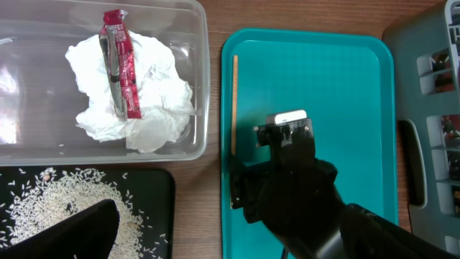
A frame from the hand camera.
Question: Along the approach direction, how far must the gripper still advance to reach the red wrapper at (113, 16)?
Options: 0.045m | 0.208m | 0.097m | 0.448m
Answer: 0.208m

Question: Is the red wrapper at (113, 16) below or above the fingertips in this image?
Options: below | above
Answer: above

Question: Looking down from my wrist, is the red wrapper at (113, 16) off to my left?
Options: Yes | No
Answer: Yes

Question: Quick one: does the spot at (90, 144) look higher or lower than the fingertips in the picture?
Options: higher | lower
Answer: higher

